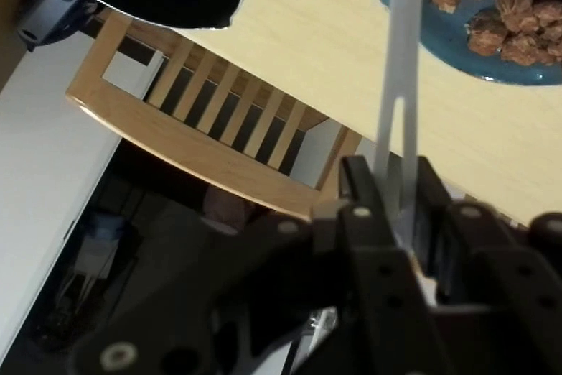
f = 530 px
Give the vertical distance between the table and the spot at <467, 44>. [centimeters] 2.1 cm
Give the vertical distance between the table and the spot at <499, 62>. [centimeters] 2.8 cm
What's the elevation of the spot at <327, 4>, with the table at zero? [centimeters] 0.0 cm
